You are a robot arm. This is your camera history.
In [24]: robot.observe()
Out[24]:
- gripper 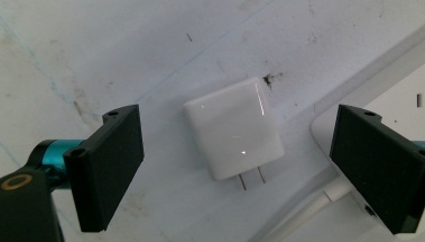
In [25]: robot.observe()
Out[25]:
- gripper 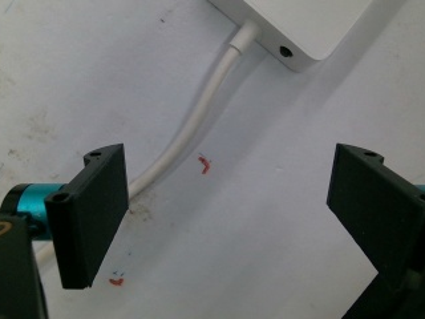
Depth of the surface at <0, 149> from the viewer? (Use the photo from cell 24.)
~161 mm
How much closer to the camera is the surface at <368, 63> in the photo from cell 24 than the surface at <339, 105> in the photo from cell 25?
27 mm
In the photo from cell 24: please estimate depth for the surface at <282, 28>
~160 mm
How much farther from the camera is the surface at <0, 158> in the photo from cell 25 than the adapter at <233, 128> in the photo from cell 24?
33 mm
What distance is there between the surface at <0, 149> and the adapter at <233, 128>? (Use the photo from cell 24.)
~155 mm
